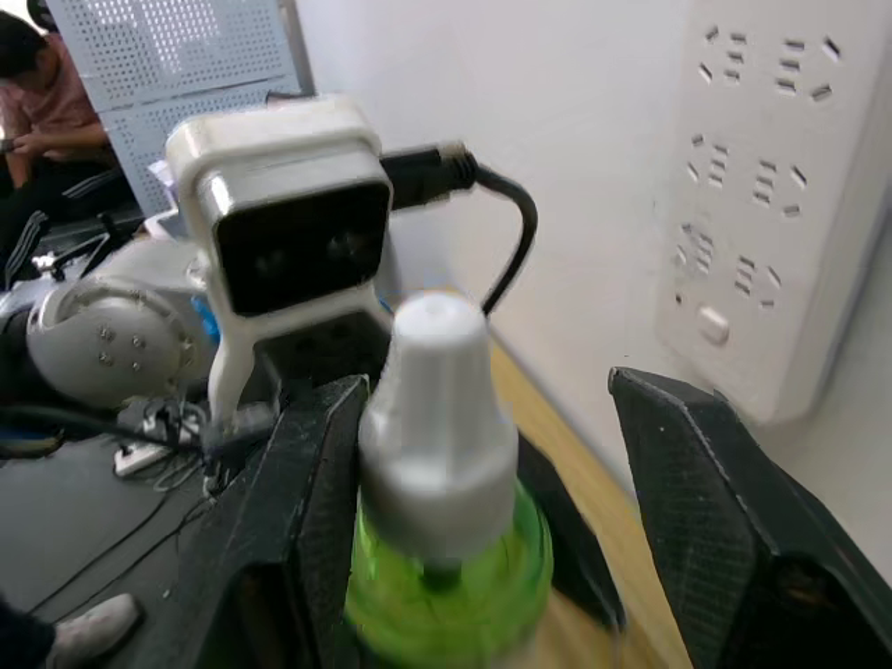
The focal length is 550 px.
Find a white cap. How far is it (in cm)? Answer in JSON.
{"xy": [438, 403], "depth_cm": 7.9}
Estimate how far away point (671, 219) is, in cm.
26.1
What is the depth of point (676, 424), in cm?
7.6
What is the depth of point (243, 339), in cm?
15.7
